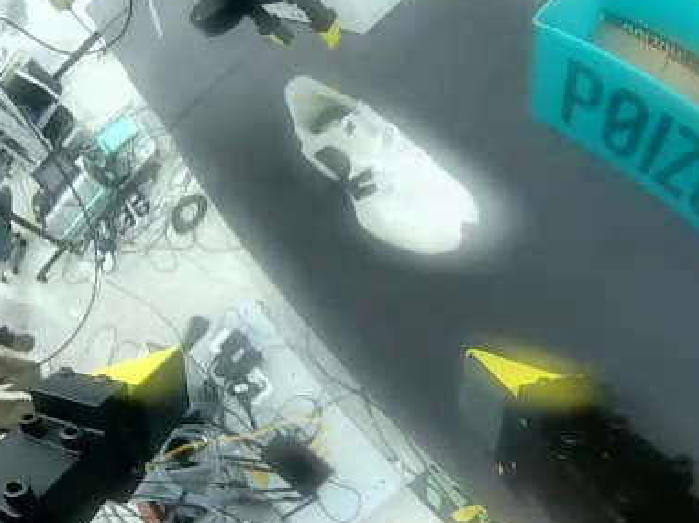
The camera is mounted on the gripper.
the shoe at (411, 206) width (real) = 93 mm.
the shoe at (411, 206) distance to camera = 403 mm.
